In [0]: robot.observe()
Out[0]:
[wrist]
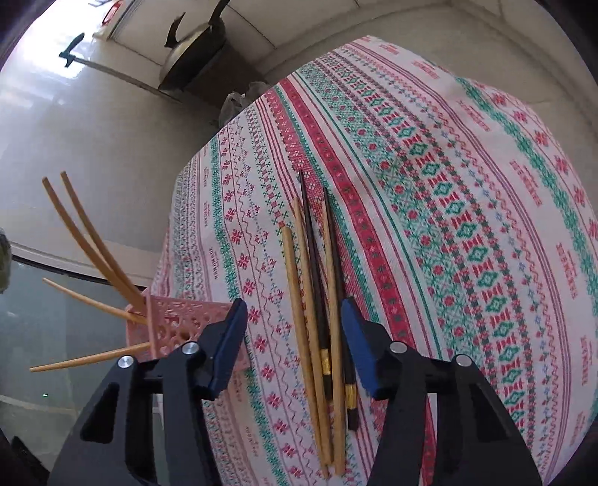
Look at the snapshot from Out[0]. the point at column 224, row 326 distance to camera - 89 mm
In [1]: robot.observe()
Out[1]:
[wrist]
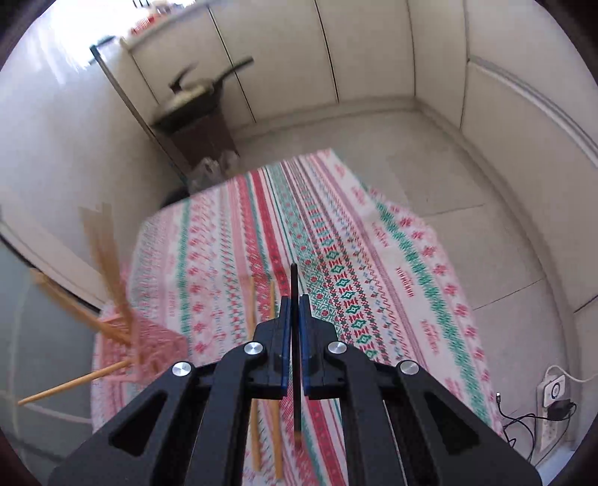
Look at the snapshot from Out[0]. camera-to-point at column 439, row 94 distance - 139 mm
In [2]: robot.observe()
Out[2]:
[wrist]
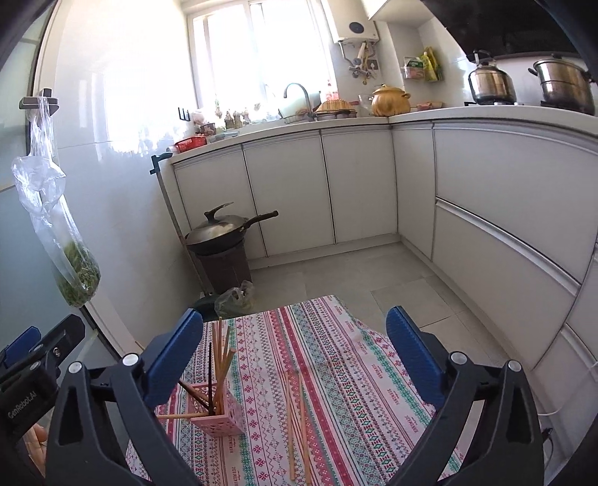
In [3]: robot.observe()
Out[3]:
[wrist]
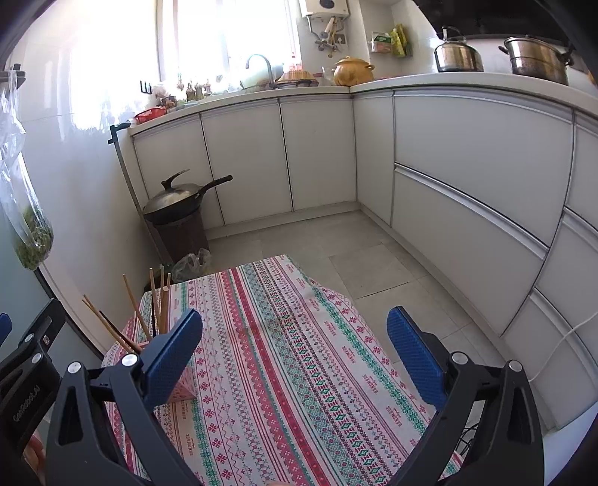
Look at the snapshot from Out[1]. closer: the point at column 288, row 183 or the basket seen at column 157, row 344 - the basket seen at column 157, row 344
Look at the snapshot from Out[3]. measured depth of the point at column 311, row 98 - 1021 mm
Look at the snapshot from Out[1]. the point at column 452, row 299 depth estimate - 211 mm
